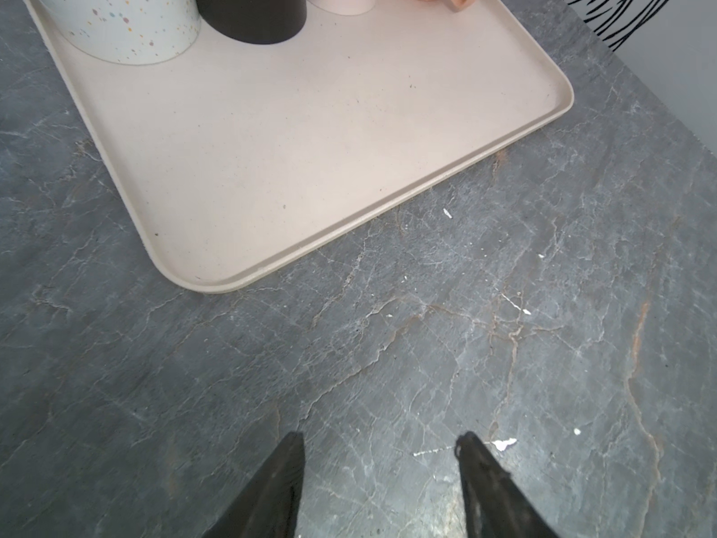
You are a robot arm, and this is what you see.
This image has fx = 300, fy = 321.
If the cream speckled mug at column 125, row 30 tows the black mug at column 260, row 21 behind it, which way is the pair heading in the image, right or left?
left
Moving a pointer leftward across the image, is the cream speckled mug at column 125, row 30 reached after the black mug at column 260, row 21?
yes
